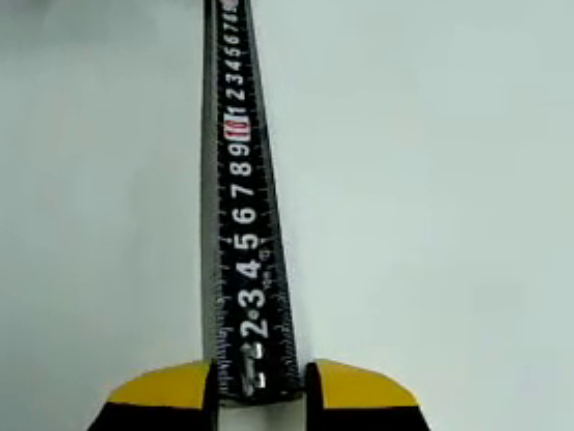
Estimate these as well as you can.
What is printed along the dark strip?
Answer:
White numbers and tick marks
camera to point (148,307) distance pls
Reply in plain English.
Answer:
14.4 centimeters.
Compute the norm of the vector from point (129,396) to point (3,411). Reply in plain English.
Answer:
roughly 7.6 centimeters
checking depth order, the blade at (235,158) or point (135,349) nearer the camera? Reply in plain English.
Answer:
Point (135,349) is nearer.
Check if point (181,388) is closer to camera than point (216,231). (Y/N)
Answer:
Y
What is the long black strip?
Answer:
It is a measuring tape.
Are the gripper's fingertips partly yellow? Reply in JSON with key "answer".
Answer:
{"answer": "yes"}
